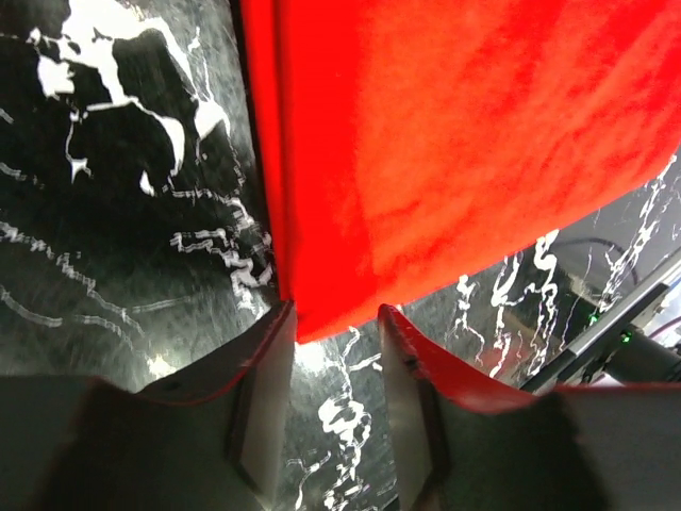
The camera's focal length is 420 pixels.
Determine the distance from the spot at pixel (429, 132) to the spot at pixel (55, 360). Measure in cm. 13.9 cm.
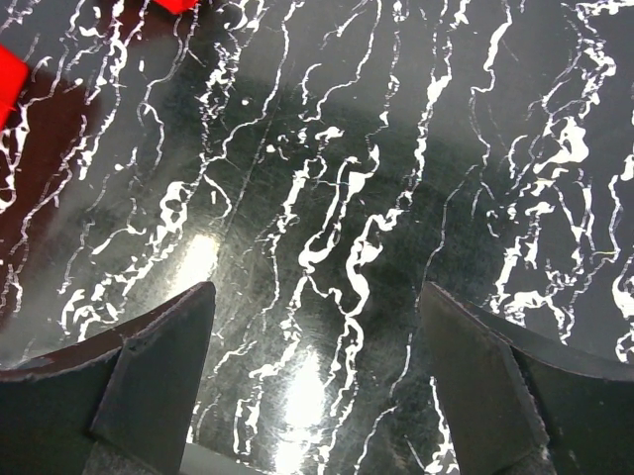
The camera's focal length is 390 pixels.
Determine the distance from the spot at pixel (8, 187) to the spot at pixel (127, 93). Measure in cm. 13.6 cm.
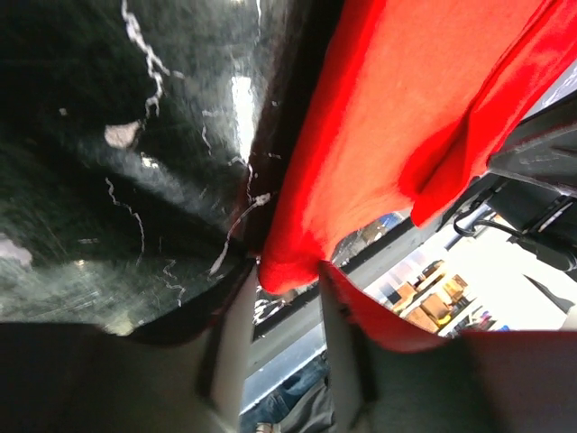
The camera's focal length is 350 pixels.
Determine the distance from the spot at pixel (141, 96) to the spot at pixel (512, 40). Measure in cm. 14.1 cm.
